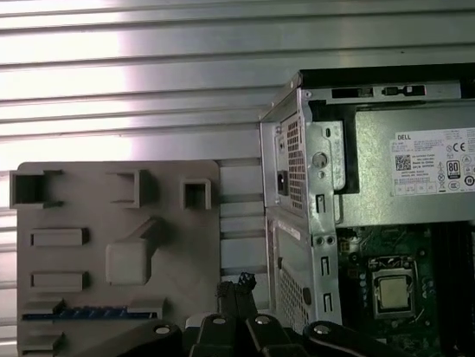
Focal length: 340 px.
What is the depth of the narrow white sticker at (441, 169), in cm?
22.1
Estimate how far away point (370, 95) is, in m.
0.21
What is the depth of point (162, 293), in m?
0.37
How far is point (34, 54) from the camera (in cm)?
37.9
